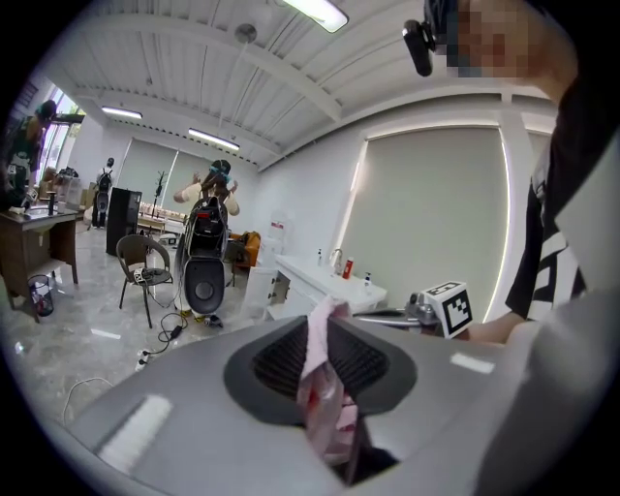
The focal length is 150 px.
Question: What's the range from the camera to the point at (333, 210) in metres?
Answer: 1.69 m.

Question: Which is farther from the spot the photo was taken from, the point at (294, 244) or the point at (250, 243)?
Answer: The point at (250, 243).

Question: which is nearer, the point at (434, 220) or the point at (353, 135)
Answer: The point at (434, 220).

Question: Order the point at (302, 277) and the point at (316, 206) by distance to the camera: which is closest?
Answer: The point at (302, 277).

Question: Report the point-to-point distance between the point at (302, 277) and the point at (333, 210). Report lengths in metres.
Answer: 0.95 m.

